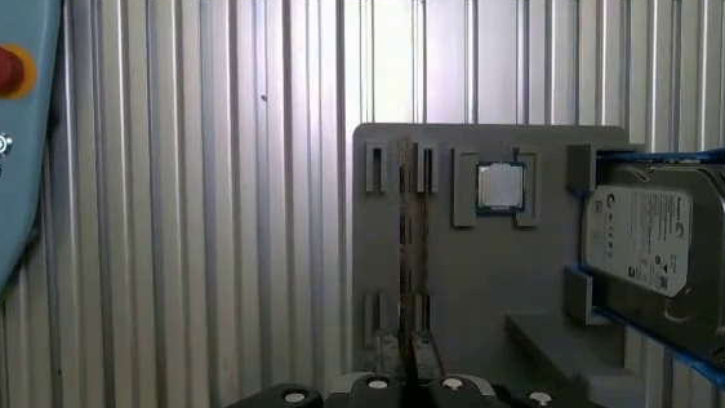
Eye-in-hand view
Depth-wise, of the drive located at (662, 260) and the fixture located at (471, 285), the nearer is the drive.
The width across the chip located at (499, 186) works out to 3.3 cm.
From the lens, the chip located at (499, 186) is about 36.6 cm away.
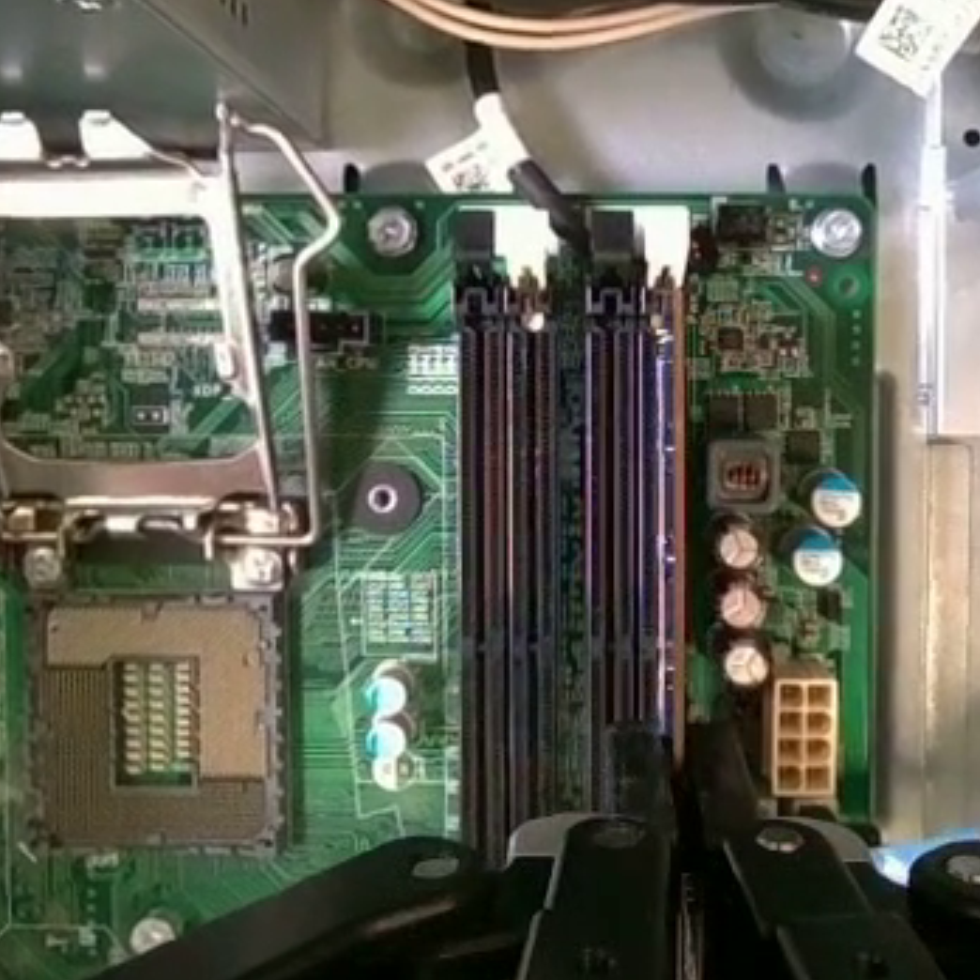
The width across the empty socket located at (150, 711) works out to 4.0 cm.
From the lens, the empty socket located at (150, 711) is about 18.2 cm away.
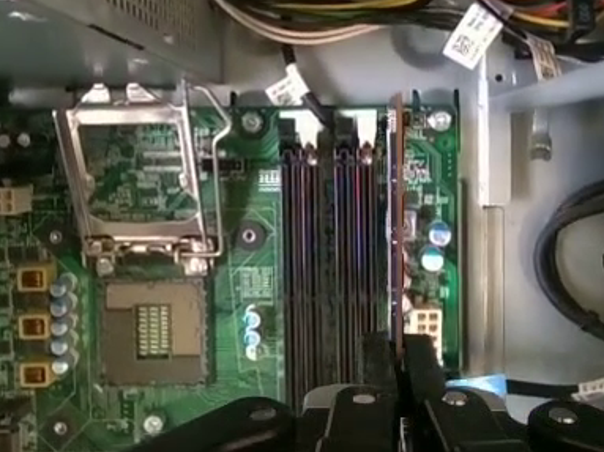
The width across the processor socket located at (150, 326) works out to 4.0 cm.
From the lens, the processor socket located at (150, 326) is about 23.8 cm away.
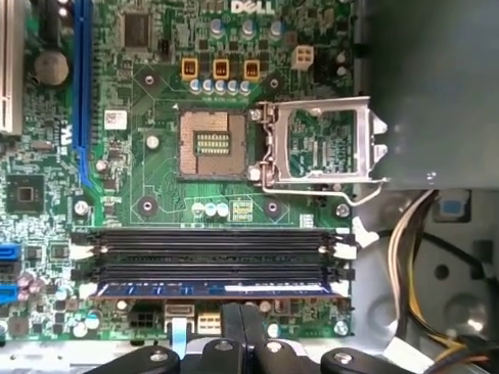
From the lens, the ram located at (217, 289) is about 22.3 cm away.
